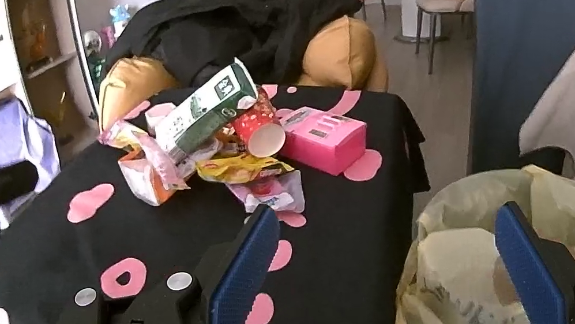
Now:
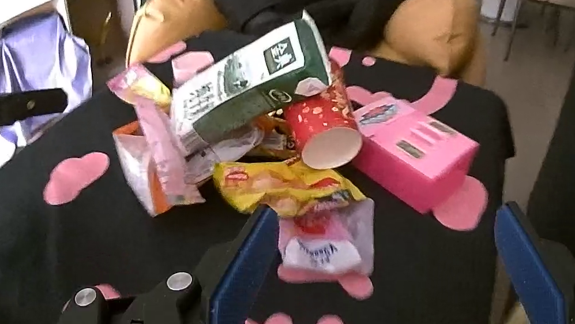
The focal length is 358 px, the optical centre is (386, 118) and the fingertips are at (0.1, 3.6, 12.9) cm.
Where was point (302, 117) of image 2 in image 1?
[244, 123]
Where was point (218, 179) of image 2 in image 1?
[198, 169]
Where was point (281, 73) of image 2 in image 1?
[227, 97]
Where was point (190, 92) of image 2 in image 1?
[169, 124]
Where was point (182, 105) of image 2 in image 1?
[165, 133]
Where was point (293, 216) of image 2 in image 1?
[247, 182]
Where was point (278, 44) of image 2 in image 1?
[222, 81]
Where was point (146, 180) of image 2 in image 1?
[149, 182]
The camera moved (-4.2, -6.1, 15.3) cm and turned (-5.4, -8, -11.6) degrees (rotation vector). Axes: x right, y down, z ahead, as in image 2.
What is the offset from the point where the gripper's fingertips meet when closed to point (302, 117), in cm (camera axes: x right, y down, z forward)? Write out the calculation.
Same point in image 1: (244, 123)
Lens distortion: small
Without the rotation = (244, 123) rotated by (5.4, 8, 11.6) degrees = (303, 67)
Shift in y = 67 - 117 = -50 px
Pixels from centre = 67 - 118 = -51 px
Depth = (focal length × move down - pixels from centre × move ahead) / shift = (358 × (-6.1) - (-51) × 15.3) / (-50) = (-2183.8 - (-780.3)) / (-50) = -1403.5 / (-50) = 28.1 cm
Right of the camera ≈ -6.7 cm
Down from the camera ≈ 0.0 cm
From the fingertips = (right, down, depth) - fingertips = (-6.7, 0.0, 28.1) - (0.1, 3.6, 12.9) = (-6.8, -3.6, 15.2) cm
If I closed now, would that point be between the fingertips? no
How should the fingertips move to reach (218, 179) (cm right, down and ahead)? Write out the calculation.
Same point in image 1: (198, 169)
Lens distortion: significant, but it mostly cancels in the depth
Without the rotation = (198, 169) rotated by (5.4, 8, 11.6) degrees = (256, 102)
Shift in y = 102 - 179 = -77 px
Pixels from centre = 102 - 118 = -16 px
Depth = (focal length × move down - pixels from centre × move ahead) / shift = (358 × (-6.1) - (-16) × 15.3) / (-77) = (-2183.8 - (-244.8)) / (-77) = -1939 / (-77) = 25.2 cm
Right of the camera ≈ -13.1 cm
Down from the camera ≈ 4.8 cm
From the fingertips = (right, down, depth) - fingertips = (-13.1, 4.8, 25.2) - (0.1, 3.6, 12.9) = (-13.2, 1.2, 12.3) cm
If I closed now, would that point be between the fingertips? no
